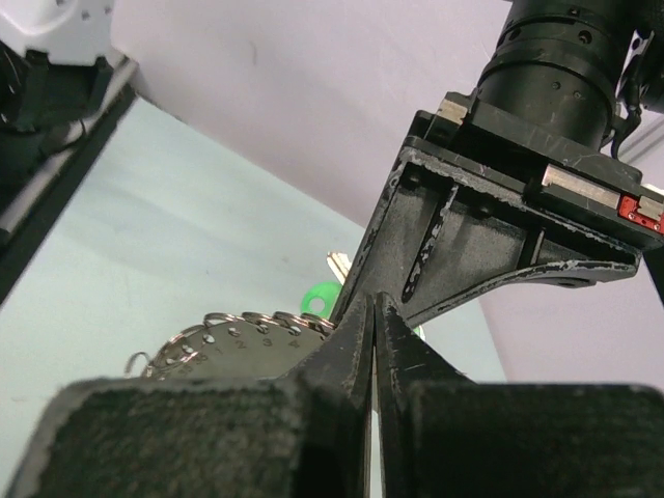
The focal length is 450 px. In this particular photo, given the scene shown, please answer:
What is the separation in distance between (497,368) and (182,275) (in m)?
0.57

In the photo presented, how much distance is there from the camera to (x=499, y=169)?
162 millimetres

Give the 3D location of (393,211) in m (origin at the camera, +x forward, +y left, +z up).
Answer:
(0.169, -0.024, 0.014)

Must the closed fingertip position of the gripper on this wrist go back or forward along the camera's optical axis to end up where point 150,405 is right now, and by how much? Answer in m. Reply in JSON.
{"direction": "back", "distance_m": 0.113}

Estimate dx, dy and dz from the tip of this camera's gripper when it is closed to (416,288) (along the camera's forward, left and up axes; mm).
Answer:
(18, -18, 3)

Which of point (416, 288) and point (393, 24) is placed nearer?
point (416, 288)

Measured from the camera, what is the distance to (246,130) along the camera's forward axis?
73.8 cm

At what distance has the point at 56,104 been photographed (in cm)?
35.1

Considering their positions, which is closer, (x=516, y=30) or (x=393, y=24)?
(x=516, y=30)

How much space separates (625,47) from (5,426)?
1.354ft

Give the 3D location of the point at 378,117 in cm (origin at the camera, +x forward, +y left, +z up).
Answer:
(72.2, -7.7, 21.3)

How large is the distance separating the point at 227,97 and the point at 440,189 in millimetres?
609

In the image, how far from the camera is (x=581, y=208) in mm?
147

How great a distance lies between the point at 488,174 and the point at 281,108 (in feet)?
1.98

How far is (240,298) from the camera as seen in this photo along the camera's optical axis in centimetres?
50.5

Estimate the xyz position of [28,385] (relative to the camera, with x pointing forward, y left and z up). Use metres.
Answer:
(0.333, 0.212, -0.096)

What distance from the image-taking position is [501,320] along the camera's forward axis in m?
0.85

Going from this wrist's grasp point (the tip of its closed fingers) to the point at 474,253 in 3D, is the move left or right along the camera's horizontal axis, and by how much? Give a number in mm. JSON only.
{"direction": "right", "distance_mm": 40}

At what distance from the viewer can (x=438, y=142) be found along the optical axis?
159mm

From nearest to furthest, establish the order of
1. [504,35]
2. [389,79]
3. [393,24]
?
[504,35]
[393,24]
[389,79]

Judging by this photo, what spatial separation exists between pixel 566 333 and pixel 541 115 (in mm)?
670

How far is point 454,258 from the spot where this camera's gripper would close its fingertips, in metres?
0.04

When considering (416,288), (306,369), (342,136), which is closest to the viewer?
(306,369)

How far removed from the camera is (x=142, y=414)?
0.115 feet

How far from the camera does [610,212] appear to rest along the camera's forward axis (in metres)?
0.15

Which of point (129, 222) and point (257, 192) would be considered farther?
point (257, 192)

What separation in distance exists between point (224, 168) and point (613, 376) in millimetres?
646
